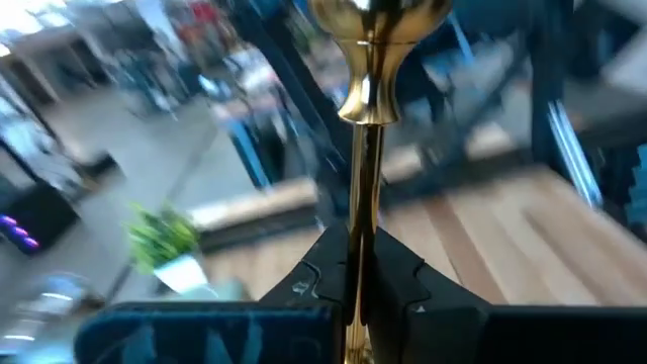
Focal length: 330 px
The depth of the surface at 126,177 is 148.0 inches.
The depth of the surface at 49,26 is 164.6 inches.
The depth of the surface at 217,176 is 121.1 inches.
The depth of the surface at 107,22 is 168.8 inches.
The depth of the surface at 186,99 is 193.3 inches.
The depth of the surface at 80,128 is 181.4 inches.
